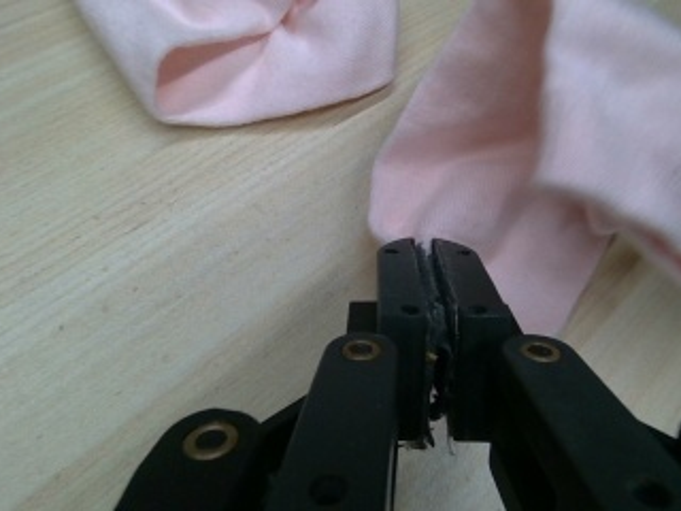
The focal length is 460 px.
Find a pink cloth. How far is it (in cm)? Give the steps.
Position in the image: (230, 62)
Edges: (115, 62), (394, 62)
Size in pixels = 394 − 115 = 279 px
Actual size ≈ 8.0 cm
Distance = focal length × actual size / size in pixels = 460 × 8.0 / 279 = 13.2 cm
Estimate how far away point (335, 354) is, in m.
0.07
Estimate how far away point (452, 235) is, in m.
0.12
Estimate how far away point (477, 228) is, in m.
0.12
